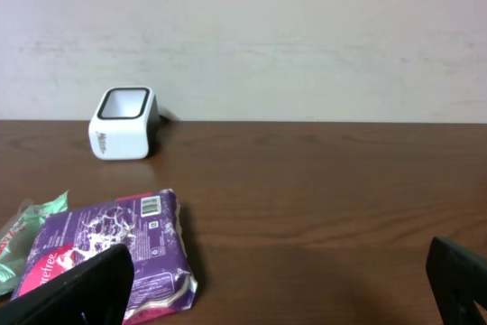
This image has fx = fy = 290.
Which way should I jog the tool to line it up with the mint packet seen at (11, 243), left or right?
left

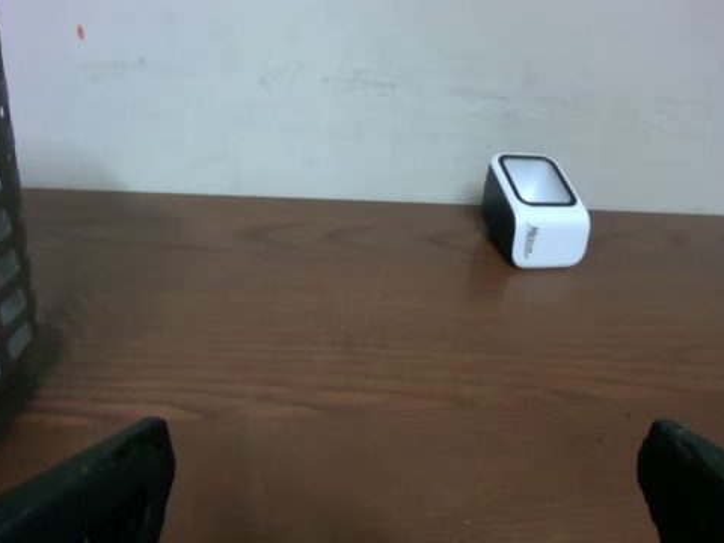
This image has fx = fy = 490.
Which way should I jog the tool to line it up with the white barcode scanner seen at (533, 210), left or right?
right

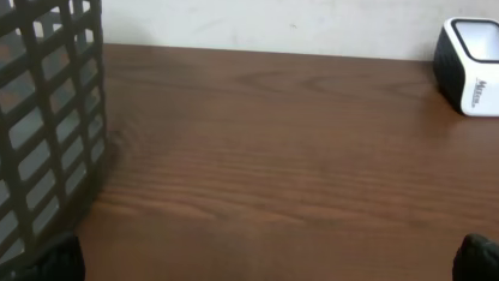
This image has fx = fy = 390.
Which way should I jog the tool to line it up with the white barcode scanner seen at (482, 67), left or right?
right

